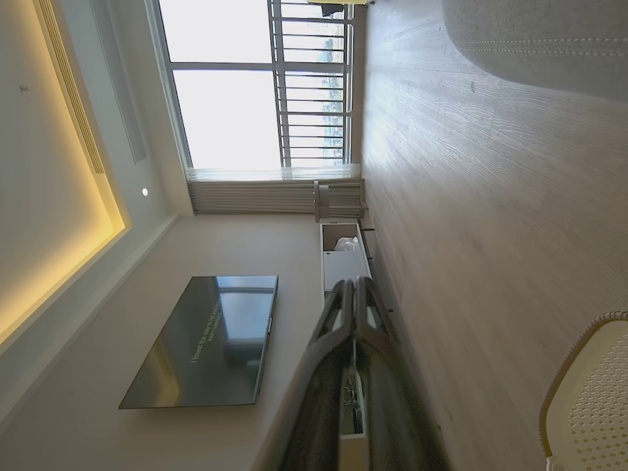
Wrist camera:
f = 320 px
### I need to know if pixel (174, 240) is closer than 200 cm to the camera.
No

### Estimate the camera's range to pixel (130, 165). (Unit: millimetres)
I'd estimate 3223 mm.

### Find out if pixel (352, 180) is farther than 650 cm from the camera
No

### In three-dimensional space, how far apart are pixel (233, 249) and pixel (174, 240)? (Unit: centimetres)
69.5 cm or so.

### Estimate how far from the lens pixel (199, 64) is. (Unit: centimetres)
I'd say 336.3 cm.

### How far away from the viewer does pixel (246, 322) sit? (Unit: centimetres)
227.2 cm.

